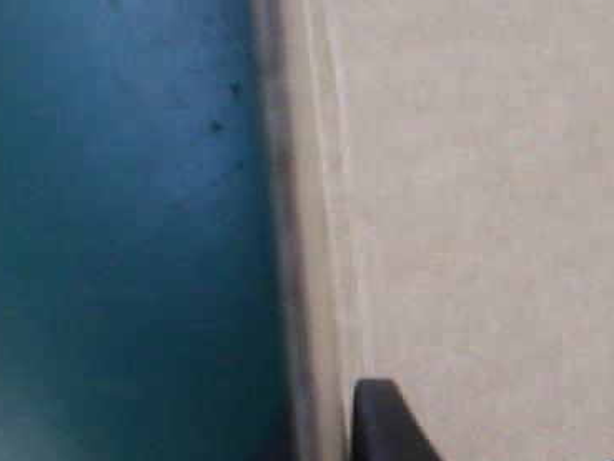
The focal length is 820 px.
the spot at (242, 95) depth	237 millimetres
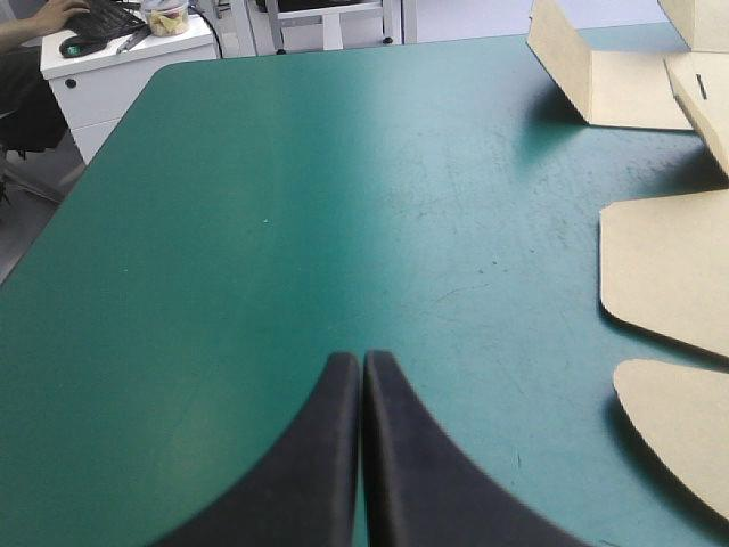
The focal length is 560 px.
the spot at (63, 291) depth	392 millimetres
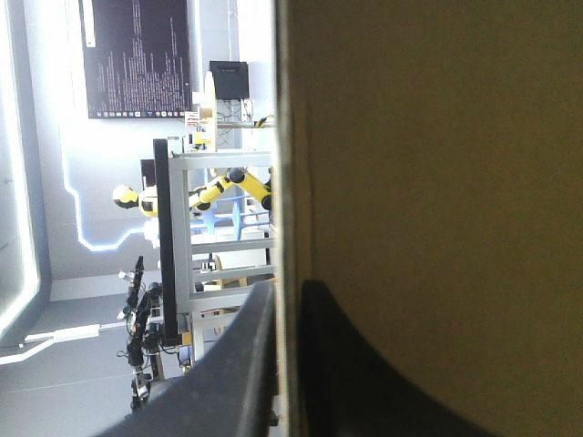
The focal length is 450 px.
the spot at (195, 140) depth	3538 millimetres
